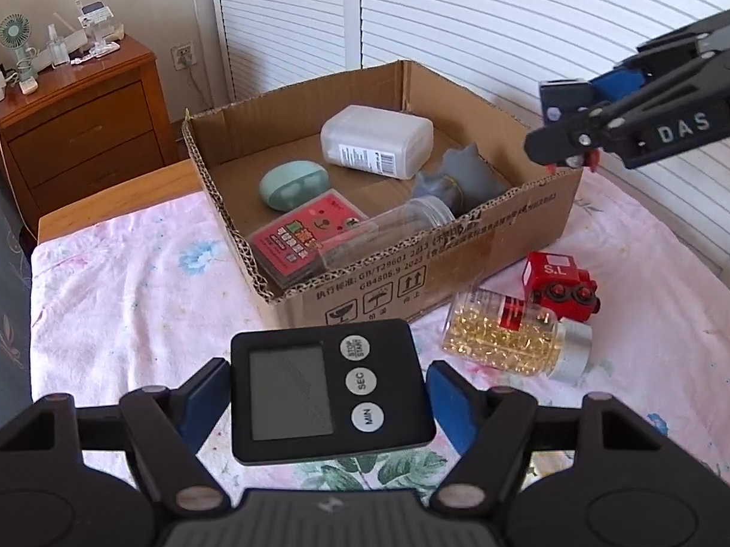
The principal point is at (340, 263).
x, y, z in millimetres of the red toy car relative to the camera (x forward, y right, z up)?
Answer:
(284, 158, -14)
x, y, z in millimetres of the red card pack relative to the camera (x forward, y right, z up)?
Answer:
(317, -31, 12)
